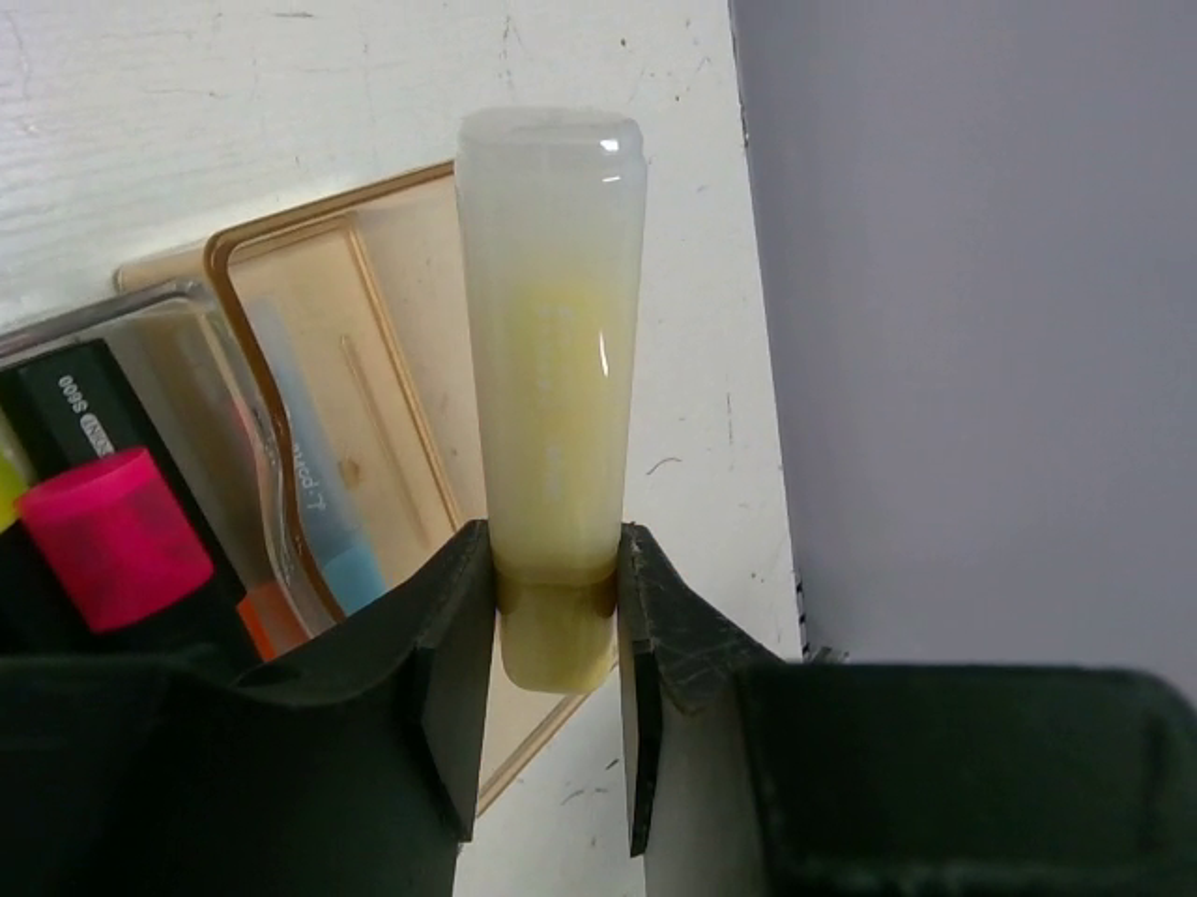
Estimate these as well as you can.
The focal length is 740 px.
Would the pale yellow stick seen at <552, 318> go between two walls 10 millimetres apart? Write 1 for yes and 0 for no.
0
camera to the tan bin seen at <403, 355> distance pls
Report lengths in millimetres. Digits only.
239
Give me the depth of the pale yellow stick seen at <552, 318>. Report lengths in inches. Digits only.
4.1
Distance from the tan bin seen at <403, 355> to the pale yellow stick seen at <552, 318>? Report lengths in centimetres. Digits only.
14.6
